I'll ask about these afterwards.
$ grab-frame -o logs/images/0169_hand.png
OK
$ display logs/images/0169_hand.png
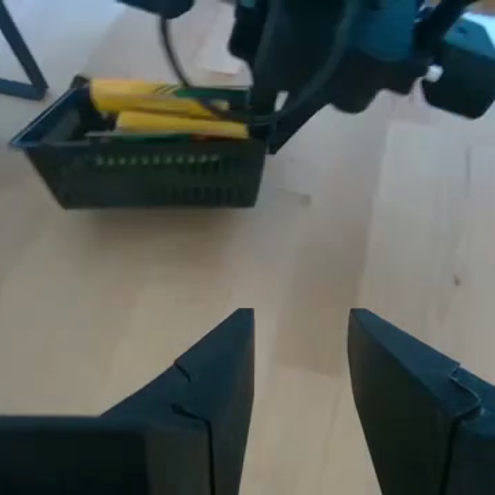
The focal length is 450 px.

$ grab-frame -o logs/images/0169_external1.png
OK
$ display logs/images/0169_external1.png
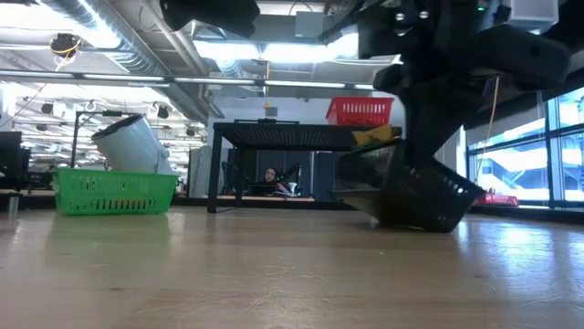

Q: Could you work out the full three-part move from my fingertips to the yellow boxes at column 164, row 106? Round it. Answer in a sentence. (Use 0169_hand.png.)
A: My fingers reach the yellow boxes at column 164, row 106 once I move 7 cm left, 5 cm up and 18 cm forward.
